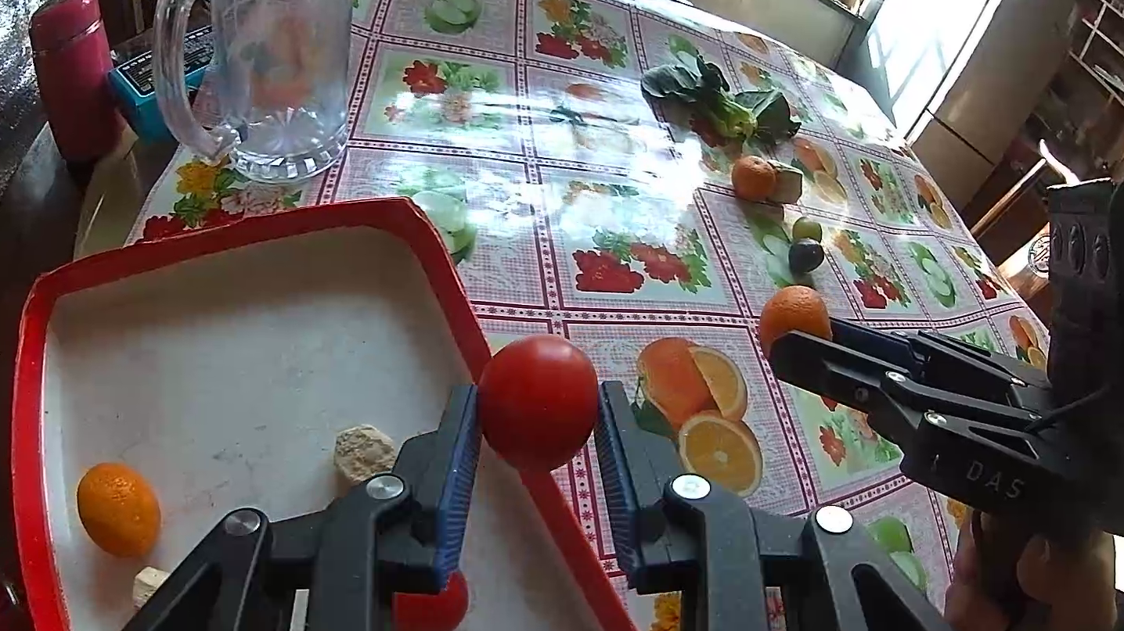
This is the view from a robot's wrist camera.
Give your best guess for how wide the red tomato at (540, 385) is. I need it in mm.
Approximately 28 mm.

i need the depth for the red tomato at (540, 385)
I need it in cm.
It's 10.7 cm away.

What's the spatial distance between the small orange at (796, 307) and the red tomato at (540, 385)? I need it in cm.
I'd say 11.2 cm.

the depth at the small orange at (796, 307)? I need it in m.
Estimated at 0.162 m.

